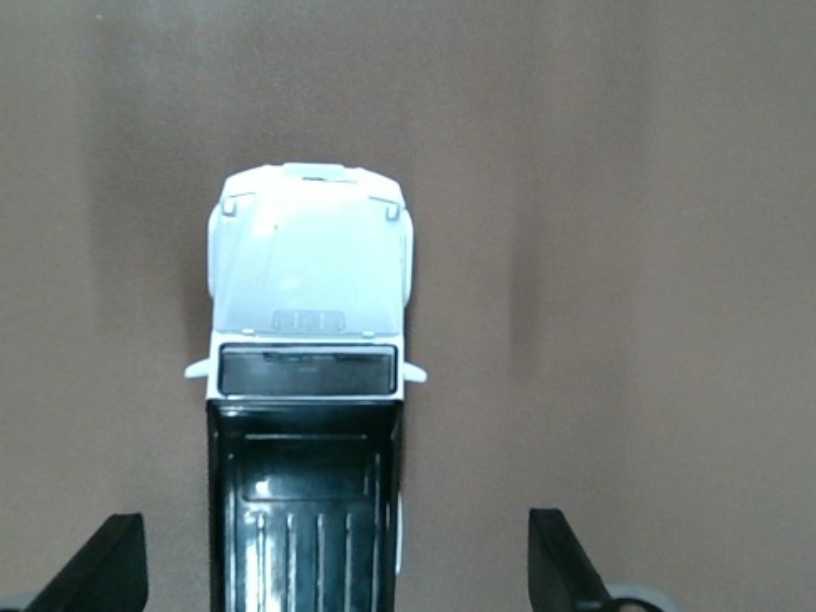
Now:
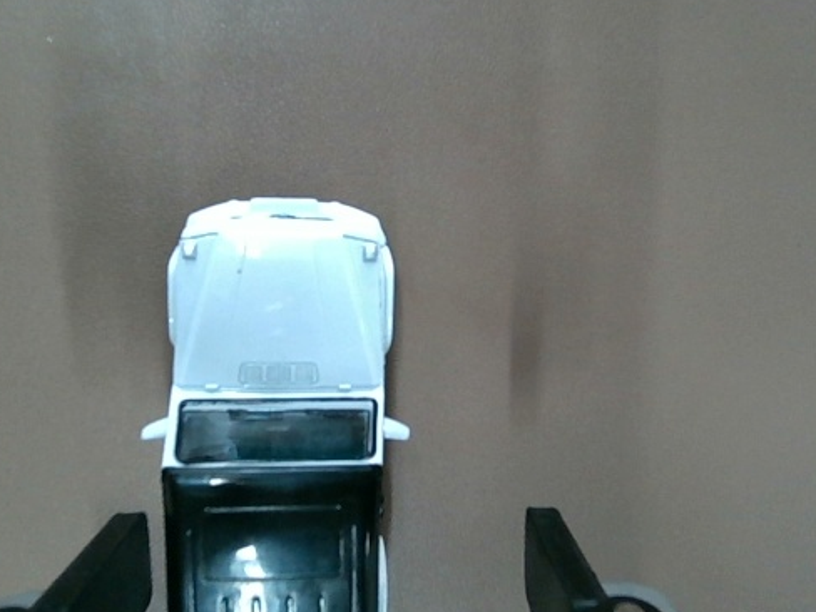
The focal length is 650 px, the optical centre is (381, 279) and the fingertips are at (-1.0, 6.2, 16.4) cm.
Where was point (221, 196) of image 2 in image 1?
[254, 162]
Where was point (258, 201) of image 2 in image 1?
[290, 166]
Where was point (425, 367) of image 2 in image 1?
[438, 323]
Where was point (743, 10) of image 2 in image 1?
out of view
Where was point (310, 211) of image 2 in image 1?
[337, 175]
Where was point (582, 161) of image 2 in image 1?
[585, 135]
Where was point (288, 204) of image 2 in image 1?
[317, 169]
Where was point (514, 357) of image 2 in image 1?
[518, 317]
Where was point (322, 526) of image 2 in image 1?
[349, 454]
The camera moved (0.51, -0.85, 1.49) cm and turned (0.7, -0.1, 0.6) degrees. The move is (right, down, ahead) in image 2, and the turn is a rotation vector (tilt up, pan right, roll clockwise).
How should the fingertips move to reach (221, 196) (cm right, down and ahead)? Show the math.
Match in image 1: (254, 162)
Lens distortion: small
Corrected for the turn = (254, 162) rotated by (-0.7, 0.1, -0.6) degrees = (254, 172)
Parallax in x = 254 - 221 = 33 px
Pixels from centre = 254 - 381 = -127 px
Depth = (focal length * move right - pixels from centre * move ahead) / parallax = (650 * 0.51 - (-127) * 1.49) / 33 = (331.5 - (-189.23)) / 33 = 520.73 / 33 = 15.8 cm
Right of the camera = (x - centre x) * depth / focal length = (221 - 381) * 15.8 / 650 = -3.9 cm
Down from the camera = (y - centre y) * depth / focal length = (196 - 279) * 15.8 / 650 = -2.0 cm
From the fingertips = (right, down, depth) - fingertips = (-3.9, -2.0, 15.8) - (-1.0, 6.2, 16.4) = (-2.9, -8.2, -0.6) cm
Between the fingers? no
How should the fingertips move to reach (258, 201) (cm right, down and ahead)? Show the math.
Match in image 1: (290, 166)
Lens distortion: small
Corrected for the turn = (290, 166) rotated by (-0.7, 0.1, -0.6) degrees = (290, 175)
Parallax in x = 290 - 258 = 32 px
Pixels from centre = 290 - 381 = -91 px
Depth = (focal length * move right - pixels from centre * move ahead) / parallax = (650 * 0.51 - (-91) * 1.49) / 32 = (331.5 - (-135.59)) / 32 = 467.09 / 32 = 14.6 cm
Right of the camera = (x - centre x) * depth / focal length = (258 - 381) * 14.6 / 650 = -2.8 cm
Down from the camera = (y - centre y) * depth / focal length = (201 - 279) * 14.6 / 650 = -1.8 cm
From the fingertips = (right, down, depth) - fingertips = (-2.8, -1.8, 14.6) - (-1.0, 6.2, 16.4) = (-1.8, -8.0, -1.8) cm
Between the fingers? no
